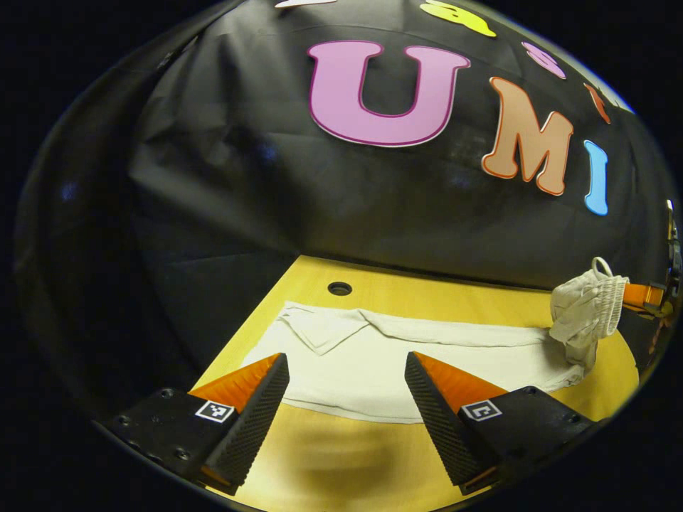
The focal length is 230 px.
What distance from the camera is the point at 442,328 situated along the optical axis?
1.233 feet

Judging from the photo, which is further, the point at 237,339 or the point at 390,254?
the point at 390,254

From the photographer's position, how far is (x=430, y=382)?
0.099 meters

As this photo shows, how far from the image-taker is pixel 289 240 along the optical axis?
23.27 inches

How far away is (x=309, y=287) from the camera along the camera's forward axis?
20.08 inches

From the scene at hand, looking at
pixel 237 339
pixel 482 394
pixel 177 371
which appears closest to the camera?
pixel 482 394

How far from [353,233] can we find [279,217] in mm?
191

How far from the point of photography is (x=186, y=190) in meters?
0.441

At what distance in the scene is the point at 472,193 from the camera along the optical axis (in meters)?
0.417

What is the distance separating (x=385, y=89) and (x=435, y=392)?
0.508 metres

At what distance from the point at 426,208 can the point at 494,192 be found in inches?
6.62

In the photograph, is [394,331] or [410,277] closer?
[394,331]

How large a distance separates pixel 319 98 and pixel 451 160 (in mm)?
302

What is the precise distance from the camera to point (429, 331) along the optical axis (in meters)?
0.367

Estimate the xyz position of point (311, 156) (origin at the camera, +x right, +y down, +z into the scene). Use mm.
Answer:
(-63, -239, 438)

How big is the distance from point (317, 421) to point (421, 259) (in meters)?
0.465

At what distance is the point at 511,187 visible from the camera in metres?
0.380

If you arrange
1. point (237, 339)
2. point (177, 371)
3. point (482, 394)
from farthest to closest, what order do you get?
point (177, 371)
point (237, 339)
point (482, 394)

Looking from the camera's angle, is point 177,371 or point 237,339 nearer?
point 237,339

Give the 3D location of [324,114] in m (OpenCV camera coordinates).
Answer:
(-0.035, -0.323, 0.375)

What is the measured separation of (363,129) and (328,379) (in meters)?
0.495

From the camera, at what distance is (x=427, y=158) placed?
396 millimetres

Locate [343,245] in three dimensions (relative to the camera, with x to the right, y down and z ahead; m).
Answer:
(0.004, -0.029, 0.568)
